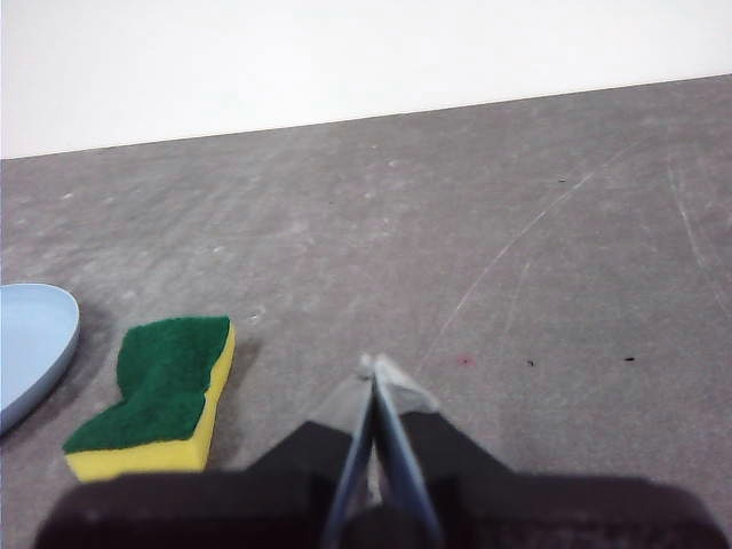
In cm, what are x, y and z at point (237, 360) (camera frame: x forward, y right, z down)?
(34.1, -9.1, 5.8)

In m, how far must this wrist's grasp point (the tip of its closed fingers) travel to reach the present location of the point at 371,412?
0.020

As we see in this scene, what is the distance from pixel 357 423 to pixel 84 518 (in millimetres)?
52

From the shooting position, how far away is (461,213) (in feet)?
1.526

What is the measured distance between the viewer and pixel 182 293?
422mm

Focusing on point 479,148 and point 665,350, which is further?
point 479,148

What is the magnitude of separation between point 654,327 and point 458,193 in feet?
0.782

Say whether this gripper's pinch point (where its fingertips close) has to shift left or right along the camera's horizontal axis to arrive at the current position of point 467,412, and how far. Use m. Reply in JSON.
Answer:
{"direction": "right", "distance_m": 0.049}

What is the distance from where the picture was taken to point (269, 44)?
2.389ft

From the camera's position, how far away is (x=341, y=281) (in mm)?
401

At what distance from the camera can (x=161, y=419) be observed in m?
0.258

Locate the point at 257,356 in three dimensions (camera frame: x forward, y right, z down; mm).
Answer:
(341, -77, 55)

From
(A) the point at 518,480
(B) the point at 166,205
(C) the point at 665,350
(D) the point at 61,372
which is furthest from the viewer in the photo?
(B) the point at 166,205

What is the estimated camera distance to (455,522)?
60 millimetres

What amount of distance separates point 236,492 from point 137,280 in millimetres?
442

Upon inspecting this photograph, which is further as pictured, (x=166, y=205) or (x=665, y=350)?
(x=166, y=205)

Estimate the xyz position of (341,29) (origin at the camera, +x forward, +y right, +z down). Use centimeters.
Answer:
(70.7, -4.6, -33.3)

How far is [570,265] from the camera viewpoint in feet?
1.222

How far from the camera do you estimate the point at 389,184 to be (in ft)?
1.792

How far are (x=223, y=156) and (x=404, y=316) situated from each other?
0.471 m

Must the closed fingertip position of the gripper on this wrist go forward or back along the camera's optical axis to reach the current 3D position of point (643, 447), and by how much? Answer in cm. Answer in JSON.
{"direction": "forward", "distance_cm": 10.9}

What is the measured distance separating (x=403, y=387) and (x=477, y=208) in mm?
376

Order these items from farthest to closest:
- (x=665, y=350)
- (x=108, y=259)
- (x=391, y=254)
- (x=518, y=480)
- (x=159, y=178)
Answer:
(x=159, y=178), (x=108, y=259), (x=391, y=254), (x=665, y=350), (x=518, y=480)

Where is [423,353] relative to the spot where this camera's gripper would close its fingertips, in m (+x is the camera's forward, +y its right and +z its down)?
(0.185, 0.030, 0.024)

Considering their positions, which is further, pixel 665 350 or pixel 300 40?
pixel 300 40

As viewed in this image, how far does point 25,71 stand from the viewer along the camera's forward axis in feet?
2.582

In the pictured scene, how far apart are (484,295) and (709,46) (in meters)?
0.562
